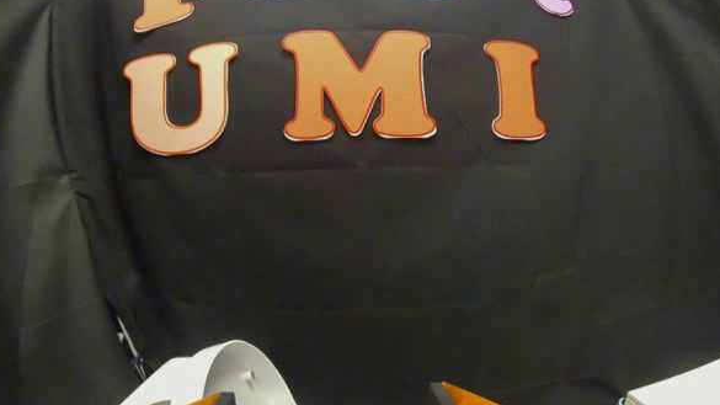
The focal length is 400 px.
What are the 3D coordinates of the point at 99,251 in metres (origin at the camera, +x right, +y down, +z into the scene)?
(-0.731, 0.145, 0.956)

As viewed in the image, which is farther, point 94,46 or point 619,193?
point 619,193

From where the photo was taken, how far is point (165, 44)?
99.4cm

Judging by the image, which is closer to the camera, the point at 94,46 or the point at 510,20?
the point at 94,46

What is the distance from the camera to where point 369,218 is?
105.9 centimetres

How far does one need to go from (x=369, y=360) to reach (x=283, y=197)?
58.5 cm

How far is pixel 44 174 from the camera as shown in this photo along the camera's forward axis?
2.725ft

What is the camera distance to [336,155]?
104.2 centimetres

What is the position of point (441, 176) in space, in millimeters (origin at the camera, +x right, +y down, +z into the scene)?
(219, -82, 1073)

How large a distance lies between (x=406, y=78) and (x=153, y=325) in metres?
1.111

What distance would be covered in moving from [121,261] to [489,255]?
105.6cm

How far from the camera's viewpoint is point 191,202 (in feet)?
3.362

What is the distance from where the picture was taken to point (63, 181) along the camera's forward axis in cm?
88.5

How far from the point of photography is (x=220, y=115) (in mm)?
1012

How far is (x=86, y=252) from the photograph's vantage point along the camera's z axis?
3.012 ft

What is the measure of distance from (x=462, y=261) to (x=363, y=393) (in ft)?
1.781

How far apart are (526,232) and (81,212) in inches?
49.55

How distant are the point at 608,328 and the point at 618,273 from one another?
0.679 feet

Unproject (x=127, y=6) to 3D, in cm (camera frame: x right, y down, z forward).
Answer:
(-70.2, -72.4, 96.3)

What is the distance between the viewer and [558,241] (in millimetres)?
1095
